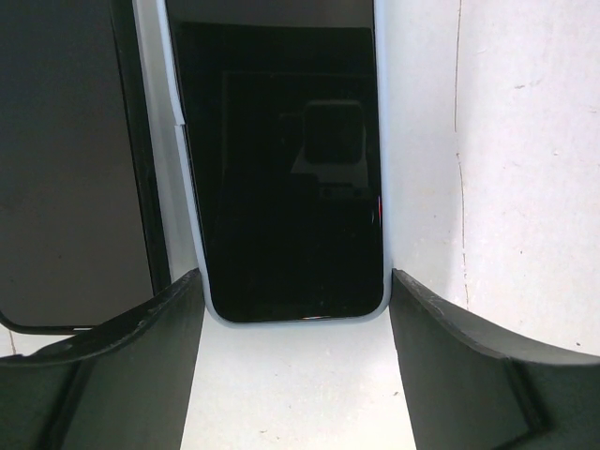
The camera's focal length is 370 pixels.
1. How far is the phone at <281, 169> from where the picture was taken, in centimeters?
It's 13.1 centimeters away.
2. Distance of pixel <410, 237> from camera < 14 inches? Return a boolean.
True
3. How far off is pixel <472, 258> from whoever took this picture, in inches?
5.9 inches.
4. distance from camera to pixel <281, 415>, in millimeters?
Depth: 171 millimeters.
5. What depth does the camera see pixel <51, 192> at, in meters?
The depth is 0.138 meters.
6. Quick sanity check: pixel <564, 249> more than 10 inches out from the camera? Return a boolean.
False
